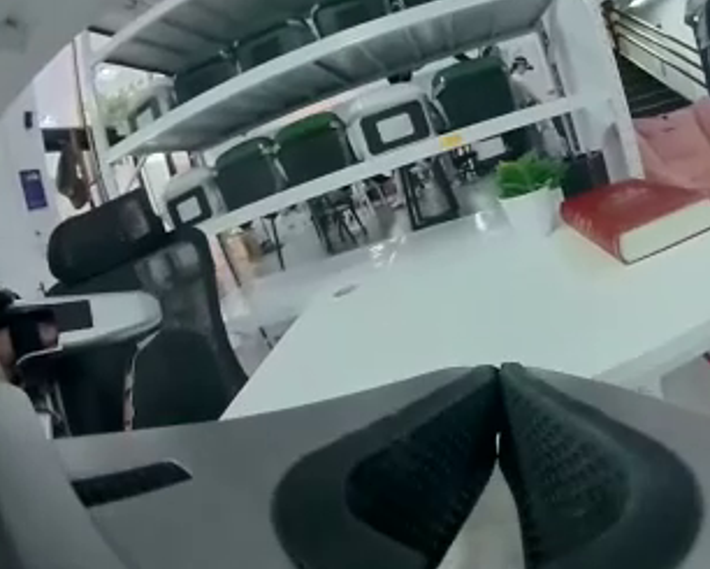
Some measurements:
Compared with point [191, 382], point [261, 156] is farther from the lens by 37.9cm.
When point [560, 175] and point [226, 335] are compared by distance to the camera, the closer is point [560, 175].
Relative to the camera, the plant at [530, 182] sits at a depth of 58.6cm.
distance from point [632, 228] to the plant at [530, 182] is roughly 25.6cm
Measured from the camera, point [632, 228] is 36.8cm away.
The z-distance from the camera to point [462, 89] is 105.7cm.
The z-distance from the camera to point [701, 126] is 99.7cm.
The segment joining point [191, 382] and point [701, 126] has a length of 227.0cm.
